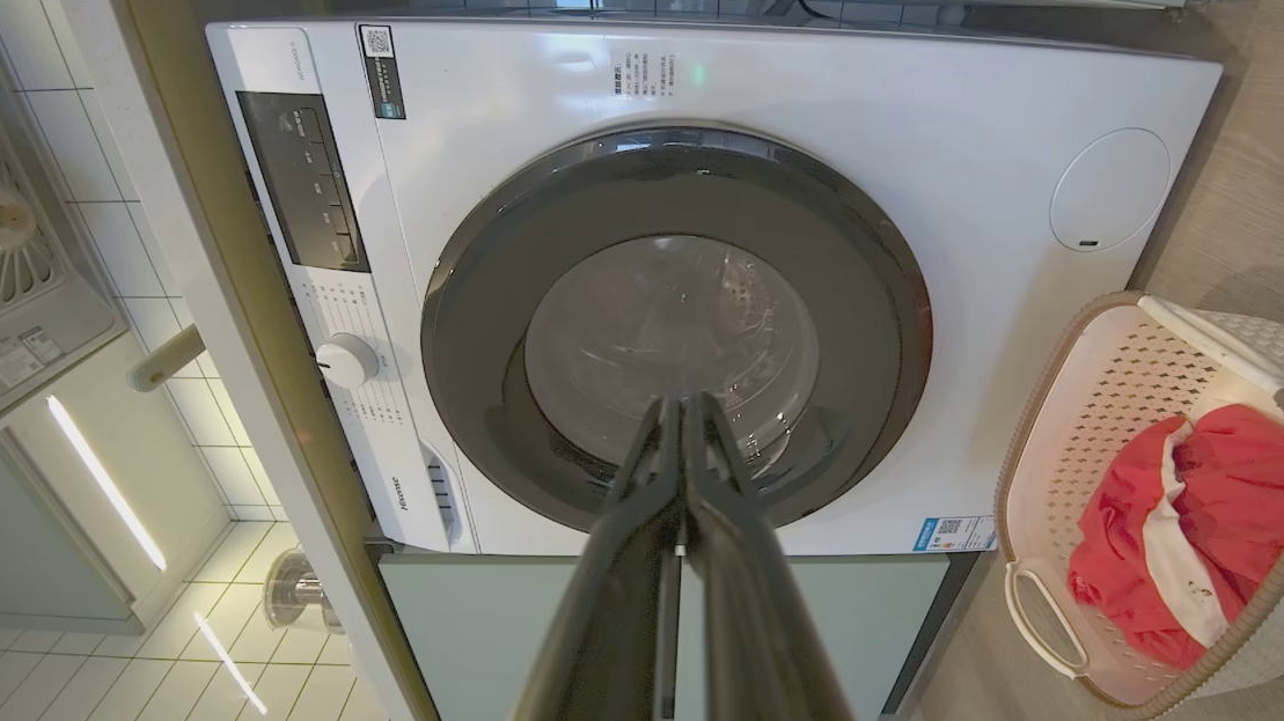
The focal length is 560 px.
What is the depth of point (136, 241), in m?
1.100
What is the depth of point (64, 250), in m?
1.070
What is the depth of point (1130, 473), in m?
0.448
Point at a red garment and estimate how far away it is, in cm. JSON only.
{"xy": [1239, 460], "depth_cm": 39.7}
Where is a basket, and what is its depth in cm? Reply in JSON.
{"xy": [1157, 358], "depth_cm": 46.3}
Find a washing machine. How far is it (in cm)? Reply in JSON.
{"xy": [611, 213], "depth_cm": 45.7}
